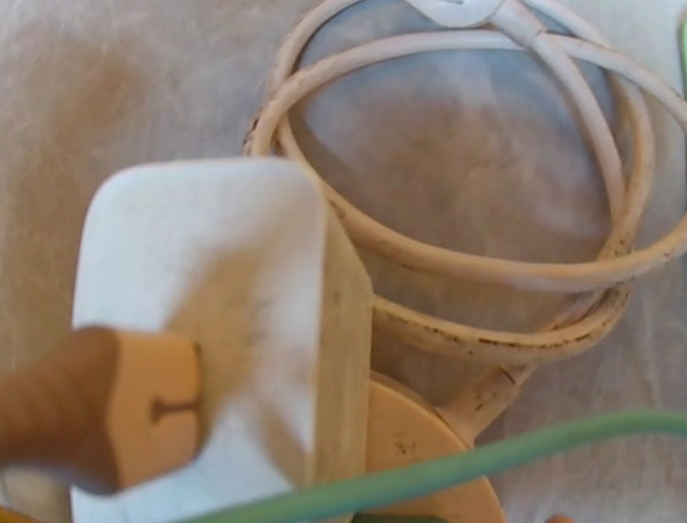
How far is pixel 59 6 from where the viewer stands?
0.573 feet

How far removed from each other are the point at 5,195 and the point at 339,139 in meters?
0.127

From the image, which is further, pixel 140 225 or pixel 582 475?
pixel 582 475

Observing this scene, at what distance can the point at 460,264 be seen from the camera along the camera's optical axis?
0.414 ft

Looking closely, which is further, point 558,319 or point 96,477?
point 558,319

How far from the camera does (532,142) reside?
0.479ft

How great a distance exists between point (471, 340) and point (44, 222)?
0.144 m

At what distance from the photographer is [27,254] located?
5.95 inches

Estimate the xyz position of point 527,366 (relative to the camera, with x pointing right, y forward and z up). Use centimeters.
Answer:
(4.9, 12.8, -2.7)

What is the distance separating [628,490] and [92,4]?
267 millimetres

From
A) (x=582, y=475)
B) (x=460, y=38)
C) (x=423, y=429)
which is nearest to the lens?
(x=423, y=429)

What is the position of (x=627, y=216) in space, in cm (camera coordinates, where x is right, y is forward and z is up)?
(8.2, 13.1, 1.5)

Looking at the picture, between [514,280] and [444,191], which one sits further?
[444,191]

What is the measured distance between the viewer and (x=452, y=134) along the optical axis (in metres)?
0.148

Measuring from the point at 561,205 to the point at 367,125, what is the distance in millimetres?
63

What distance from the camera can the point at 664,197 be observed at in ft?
0.459

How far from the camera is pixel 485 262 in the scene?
0.124m

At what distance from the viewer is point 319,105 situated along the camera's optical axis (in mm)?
153

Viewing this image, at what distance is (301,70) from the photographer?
0.152 meters

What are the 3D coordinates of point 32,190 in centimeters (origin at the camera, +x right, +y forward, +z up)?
(-11.3, 15.6, 2.8)

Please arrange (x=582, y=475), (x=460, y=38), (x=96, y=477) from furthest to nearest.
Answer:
(x=460, y=38) > (x=582, y=475) > (x=96, y=477)

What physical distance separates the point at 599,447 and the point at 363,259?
88 mm

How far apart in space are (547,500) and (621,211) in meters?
0.088
